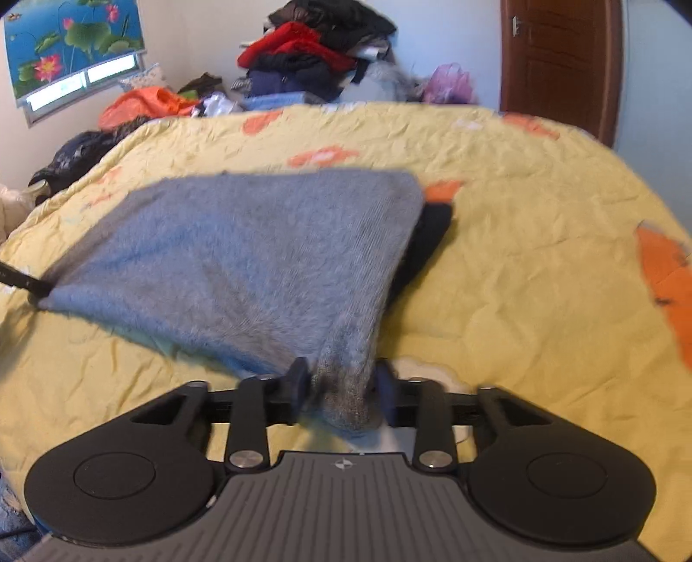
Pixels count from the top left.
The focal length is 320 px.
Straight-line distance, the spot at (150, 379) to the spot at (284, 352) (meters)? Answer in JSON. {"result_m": 0.110}
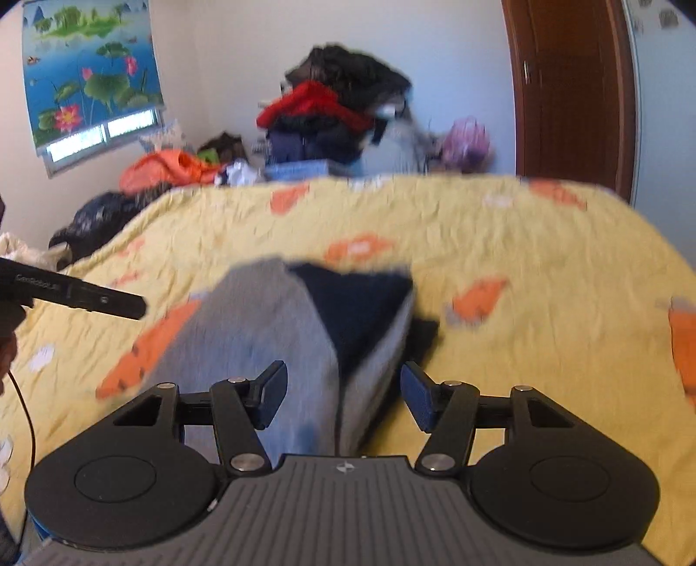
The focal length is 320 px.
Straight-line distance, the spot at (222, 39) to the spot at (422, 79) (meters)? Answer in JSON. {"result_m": 1.766}
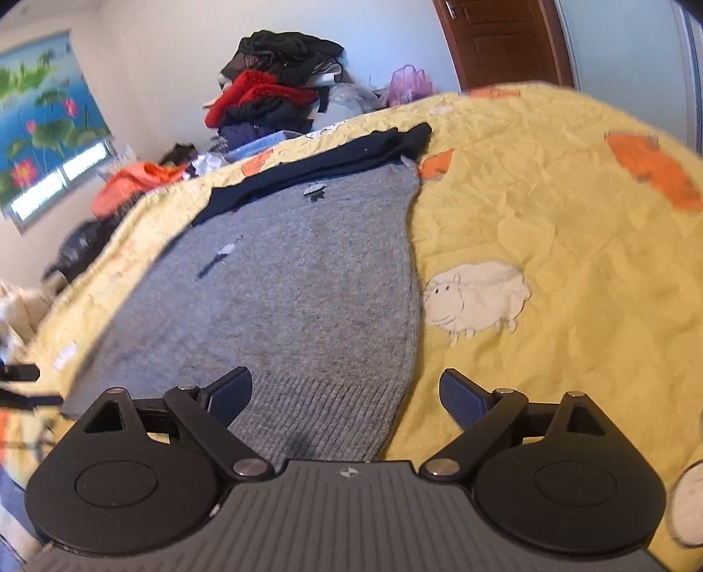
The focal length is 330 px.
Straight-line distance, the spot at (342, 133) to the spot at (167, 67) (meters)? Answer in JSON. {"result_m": 2.570}
